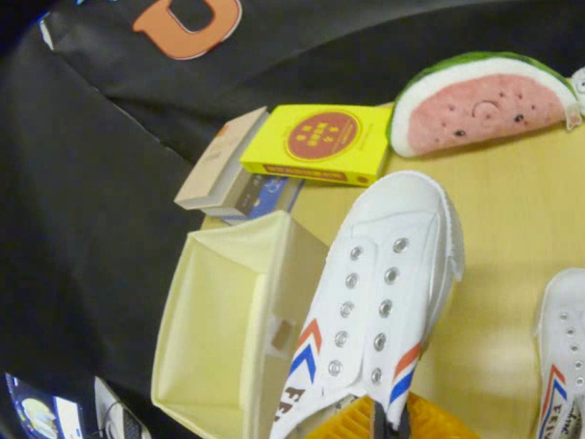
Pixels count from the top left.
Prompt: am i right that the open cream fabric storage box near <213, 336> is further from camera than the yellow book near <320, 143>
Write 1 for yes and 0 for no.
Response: 0

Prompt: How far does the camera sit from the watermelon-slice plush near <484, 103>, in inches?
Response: 13.3

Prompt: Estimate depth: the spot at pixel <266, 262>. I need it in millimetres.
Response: 446

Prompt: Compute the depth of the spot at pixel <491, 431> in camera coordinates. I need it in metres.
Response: 0.181

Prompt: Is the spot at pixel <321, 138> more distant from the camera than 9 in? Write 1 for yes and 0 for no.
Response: 1

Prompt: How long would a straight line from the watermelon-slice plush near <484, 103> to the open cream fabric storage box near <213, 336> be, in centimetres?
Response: 54.0

